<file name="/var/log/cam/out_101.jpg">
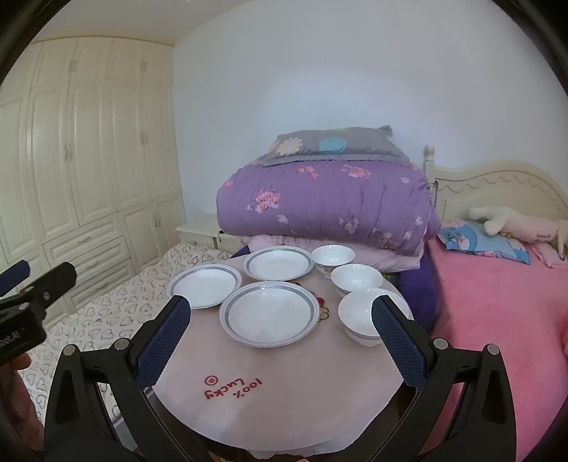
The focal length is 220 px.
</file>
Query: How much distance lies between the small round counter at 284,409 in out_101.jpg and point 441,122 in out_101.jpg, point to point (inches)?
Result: 61.1 inches
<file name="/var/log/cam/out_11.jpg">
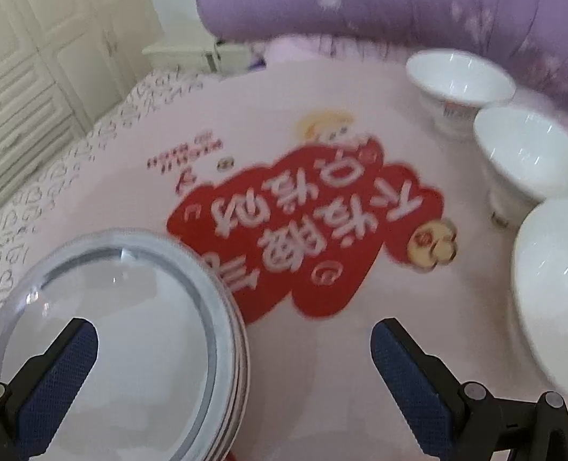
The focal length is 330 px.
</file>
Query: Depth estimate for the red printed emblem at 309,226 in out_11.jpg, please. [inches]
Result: 9.9 inches
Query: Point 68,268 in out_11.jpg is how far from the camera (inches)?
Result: 8.6 inches
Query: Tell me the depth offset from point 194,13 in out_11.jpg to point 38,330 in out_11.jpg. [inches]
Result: -50.1 inches
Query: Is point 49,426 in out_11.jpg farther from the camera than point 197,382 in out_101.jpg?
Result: nope
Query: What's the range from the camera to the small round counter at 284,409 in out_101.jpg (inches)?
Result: 9.4 inches
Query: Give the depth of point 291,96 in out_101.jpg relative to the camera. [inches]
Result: 52.0 inches
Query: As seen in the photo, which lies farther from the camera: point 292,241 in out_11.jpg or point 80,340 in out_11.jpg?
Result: point 292,241 in out_11.jpg
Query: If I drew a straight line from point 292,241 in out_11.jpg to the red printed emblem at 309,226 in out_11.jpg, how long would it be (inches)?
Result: 0.7 inches
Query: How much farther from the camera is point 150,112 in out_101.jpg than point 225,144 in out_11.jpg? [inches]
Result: 49.1 inches
